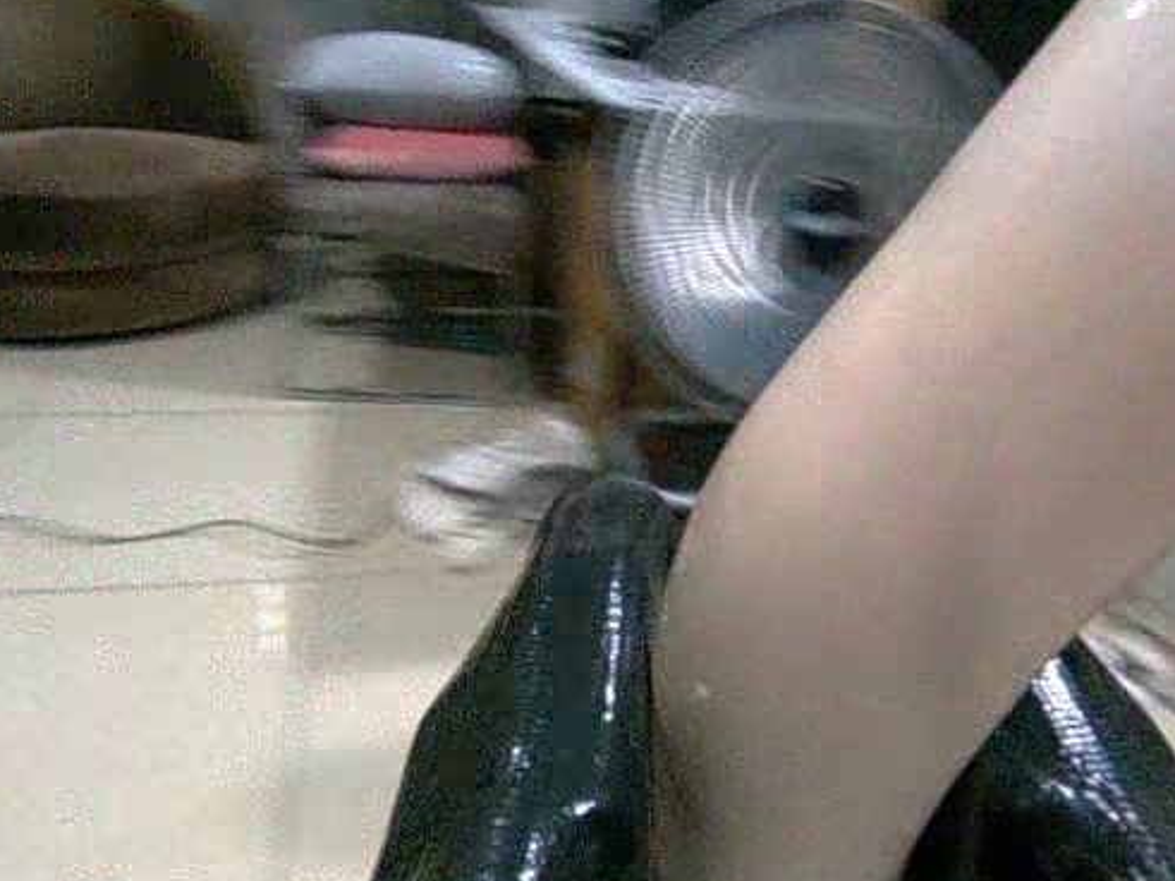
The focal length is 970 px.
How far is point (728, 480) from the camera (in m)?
0.06
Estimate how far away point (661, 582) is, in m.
0.07
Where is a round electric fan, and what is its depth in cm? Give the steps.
Pixel: (819, 106)
Opposite edges: (627, 315), (885, 3)
Span in the image = sqrt((885 - 627)^2 + (315 - 3)^2) = 405 px
Actual span ≈ 37.7 cm
Depth = focal length * actual span / span in the image = 970 * 37.7 / 405 = 90.3 cm
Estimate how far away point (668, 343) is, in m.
0.93
